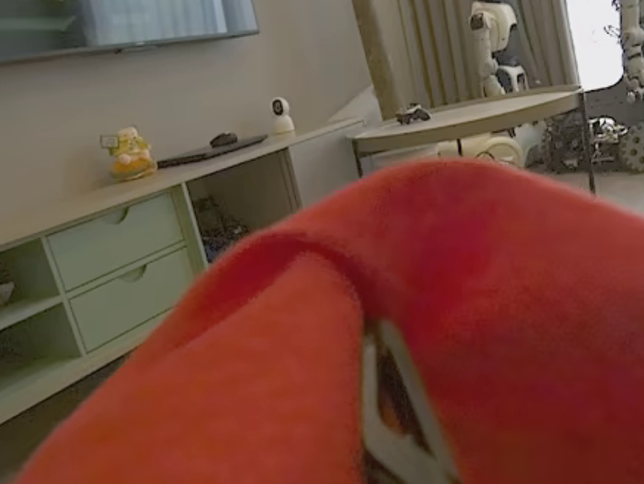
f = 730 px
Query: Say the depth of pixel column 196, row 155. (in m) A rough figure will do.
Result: 2.31
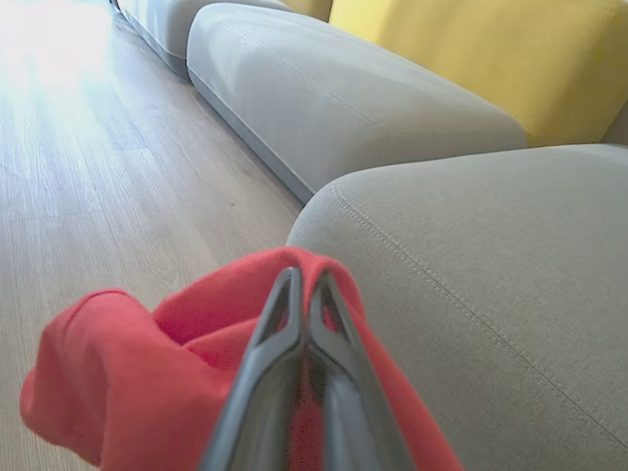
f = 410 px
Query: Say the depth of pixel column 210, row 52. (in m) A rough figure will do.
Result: 1.37
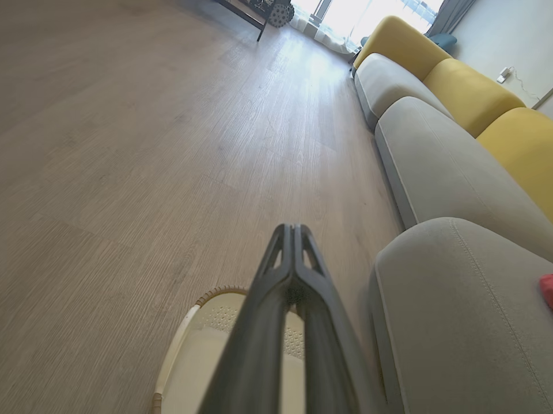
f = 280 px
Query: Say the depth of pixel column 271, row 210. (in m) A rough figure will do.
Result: 0.85
